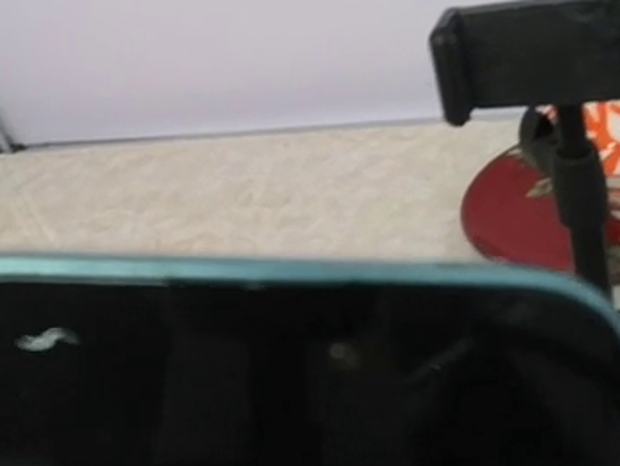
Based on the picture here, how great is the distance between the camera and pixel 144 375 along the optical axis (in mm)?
83

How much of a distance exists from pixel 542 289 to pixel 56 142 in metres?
0.895

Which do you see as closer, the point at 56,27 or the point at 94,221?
the point at 94,221

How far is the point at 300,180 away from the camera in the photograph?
691 mm

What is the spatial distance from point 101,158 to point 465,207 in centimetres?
39.7

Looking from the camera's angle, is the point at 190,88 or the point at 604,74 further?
the point at 190,88

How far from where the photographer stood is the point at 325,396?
0.085m

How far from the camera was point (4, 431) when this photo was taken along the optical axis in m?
0.082

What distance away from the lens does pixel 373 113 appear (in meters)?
0.760

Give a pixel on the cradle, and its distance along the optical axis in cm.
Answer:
[545, 49], 29.1 cm

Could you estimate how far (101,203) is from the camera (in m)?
0.761

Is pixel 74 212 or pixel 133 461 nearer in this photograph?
pixel 133 461

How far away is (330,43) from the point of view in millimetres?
734

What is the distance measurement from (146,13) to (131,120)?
0.127 m

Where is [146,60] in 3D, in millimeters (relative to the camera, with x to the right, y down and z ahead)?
(-148, -158, 816)

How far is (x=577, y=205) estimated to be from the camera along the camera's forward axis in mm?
356

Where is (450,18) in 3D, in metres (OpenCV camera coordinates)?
(0.046, -0.069, 0.293)
